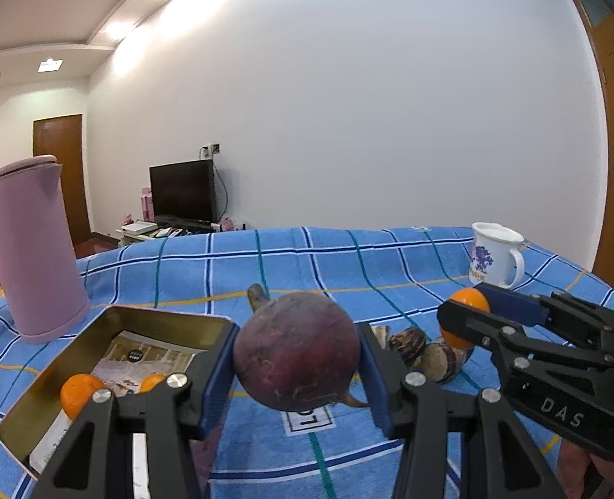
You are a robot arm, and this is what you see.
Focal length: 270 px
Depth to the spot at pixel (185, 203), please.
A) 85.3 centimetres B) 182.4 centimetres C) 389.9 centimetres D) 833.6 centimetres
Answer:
B
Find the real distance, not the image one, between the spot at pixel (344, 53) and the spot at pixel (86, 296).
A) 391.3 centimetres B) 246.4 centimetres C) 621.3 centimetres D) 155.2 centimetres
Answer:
D
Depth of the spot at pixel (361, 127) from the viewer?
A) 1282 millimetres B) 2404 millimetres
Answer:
A
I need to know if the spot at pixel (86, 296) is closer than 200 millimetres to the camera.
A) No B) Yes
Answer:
A
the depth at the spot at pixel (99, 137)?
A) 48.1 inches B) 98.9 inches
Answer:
B
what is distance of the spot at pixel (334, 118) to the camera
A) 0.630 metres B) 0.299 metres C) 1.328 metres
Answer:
C
